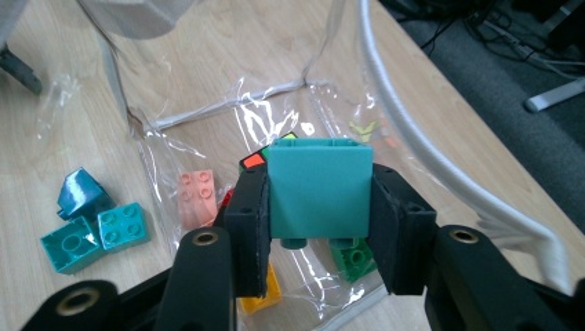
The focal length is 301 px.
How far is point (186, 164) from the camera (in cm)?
29.3
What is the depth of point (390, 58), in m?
0.407
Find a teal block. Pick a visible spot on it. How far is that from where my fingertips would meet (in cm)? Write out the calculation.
Where the fingertips would meet: at (316, 183), depth ≈ 11.2 cm
Teal block: at (319, 186), depth ≈ 8.8 cm
Forward = object depth - fingertip depth = 8.8 - 11.2 = -2.4 cm
Right of the fingertips ≈ -0.1 cm
Down from the fingertips ≈ 0.0 cm
Straight-line distance = √(forward² + right² + down²) = √((-2.4)² + (-0.1)² + 0.0²) = 2.4 cm
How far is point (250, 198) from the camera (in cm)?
7.6
